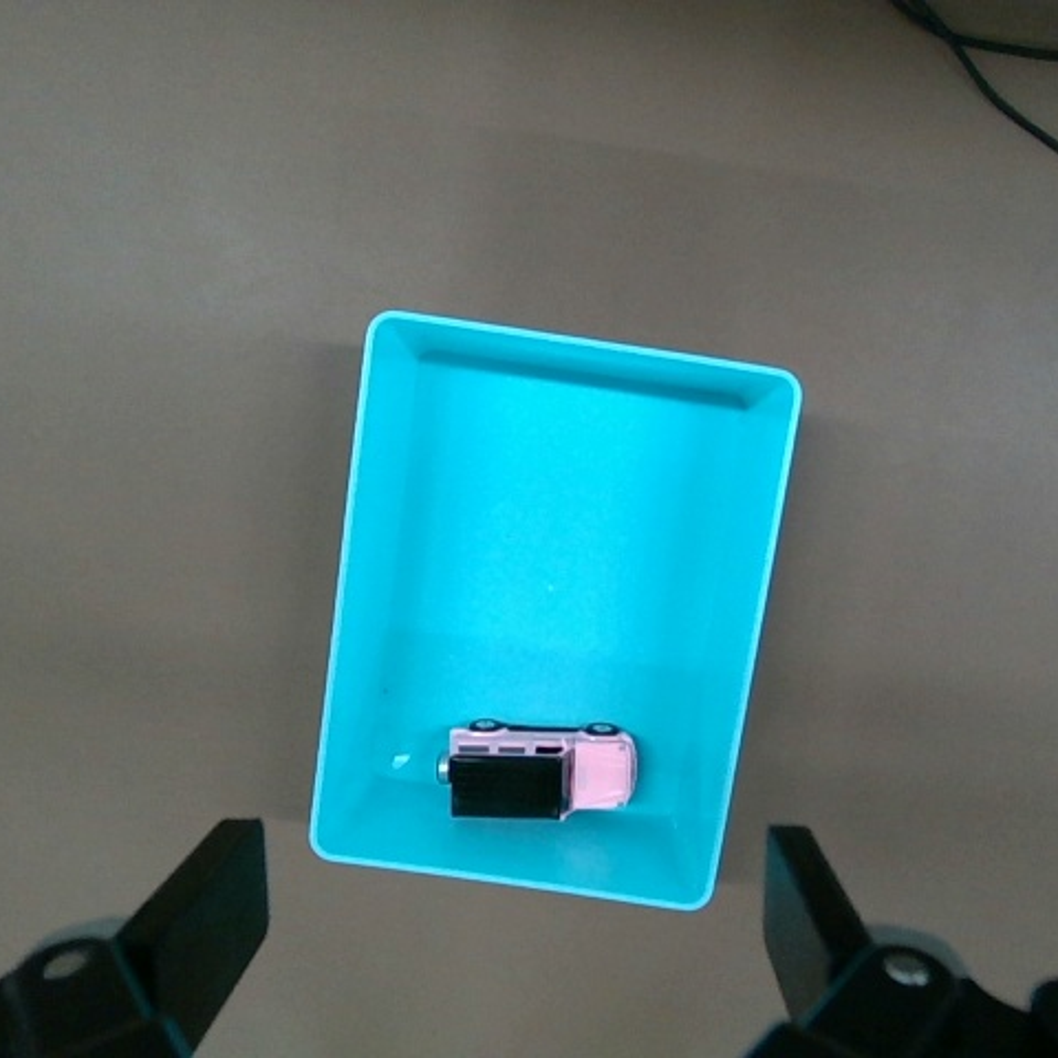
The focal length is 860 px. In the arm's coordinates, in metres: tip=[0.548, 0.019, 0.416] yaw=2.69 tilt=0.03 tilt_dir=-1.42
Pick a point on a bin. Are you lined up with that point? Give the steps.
Bin: pixel (554, 530)
Going straight down, the gripper lands at: (567, 564)
Offset right in the image ~ -0.008 m
Offset up in the image ~ 0.023 m
Image right, in the arm's axes = (cos(yaw), sin(yaw)) = (cos(2.69), sin(2.69)) = (-0.900, 0.436)
Image up, in the arm's axes = (-sin(yaw), cos(yaw)) = (-0.436, -0.900)
Move = offset right * image right + offset up * image up = -0.008 * (-0.900, 0.436) + 0.023 * (-0.436, -0.900) = (-0.003, -0.024) m
New position = tip + move = (0.548, 0.019) + (-0.003, -0.024) = (0.545, -0.005) m
Length of the move = sqrt((-0.003)**2 + (-0.024)**2) = 0.024 m
Lined up (within 0.02 m)? 0.024 >= 0.02, so no
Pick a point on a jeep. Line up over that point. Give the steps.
Jeep: pixel (541, 774)
Going straight down, the gripper lands at: (567, 564)
Offset right in the image ~ -0.017 m
Offset up in the image ~ -0.130 m
Image right, in the arm's axes = (cos(yaw), sin(yaw)) = (cos(2.69), sin(2.69)) = (-0.900, 0.436)
Image up, in the arm's axes = (-sin(yaw), cos(yaw)) = (-0.436, -0.900)
Move = offset right * image right + offset up * image up = -0.017 * (-0.900, 0.436) + (-0.130) * (-0.436, -0.900) = (0.072, 0.110) m
New position = tip + move = (0.548, 0.019) + (0.072, 0.110) = (0.620, 0.129) m
Length of the move = sqrt(0.072**2 + 0.110**2) = 0.131 m
Lined up before the move (within 0.02 m)? 0.131 >= 0.02, so no
